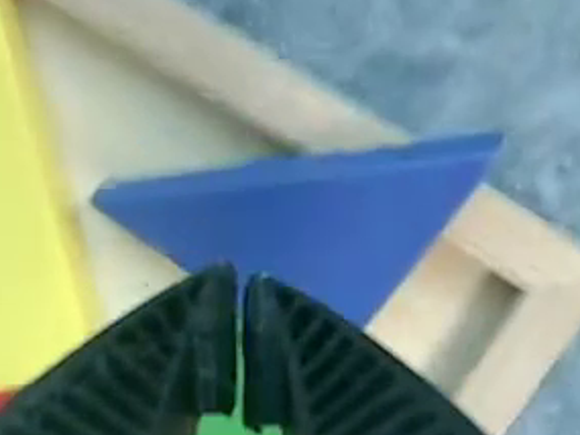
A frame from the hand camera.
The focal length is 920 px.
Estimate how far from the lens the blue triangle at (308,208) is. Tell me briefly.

About 14cm from the camera.

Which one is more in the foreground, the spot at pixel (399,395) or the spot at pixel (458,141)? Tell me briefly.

The spot at pixel (399,395) is in front.

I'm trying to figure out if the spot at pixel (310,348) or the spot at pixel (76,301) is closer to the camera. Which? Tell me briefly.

The spot at pixel (310,348), it seems.

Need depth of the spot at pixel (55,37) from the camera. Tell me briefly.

That's 15cm.

